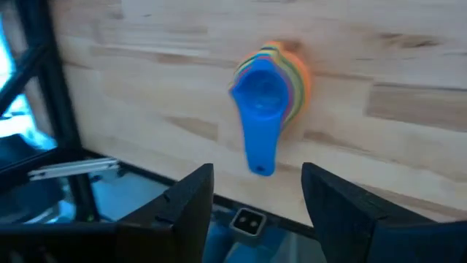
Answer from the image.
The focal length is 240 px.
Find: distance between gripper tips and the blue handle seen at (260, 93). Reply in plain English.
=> 14.8cm, roughly.
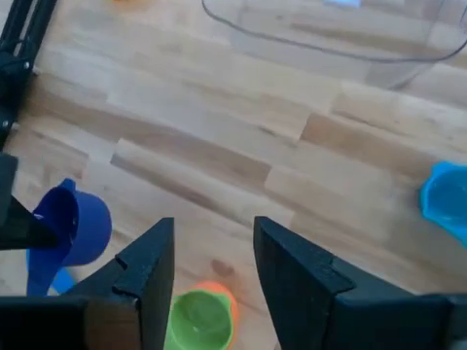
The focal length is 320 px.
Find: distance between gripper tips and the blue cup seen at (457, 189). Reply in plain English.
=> 34.9cm, roughly.
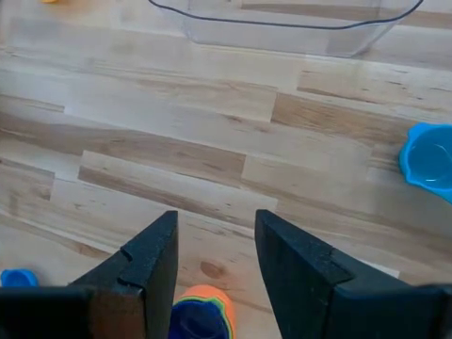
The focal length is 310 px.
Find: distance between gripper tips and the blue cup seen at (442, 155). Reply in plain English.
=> 31.7cm, roughly.
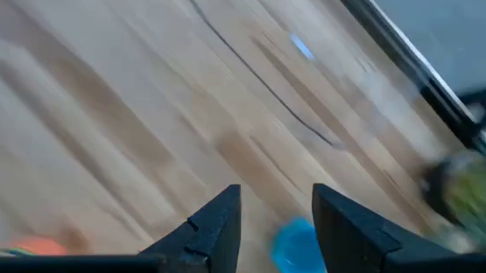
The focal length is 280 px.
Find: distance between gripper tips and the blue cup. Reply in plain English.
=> 27.3cm, roughly.
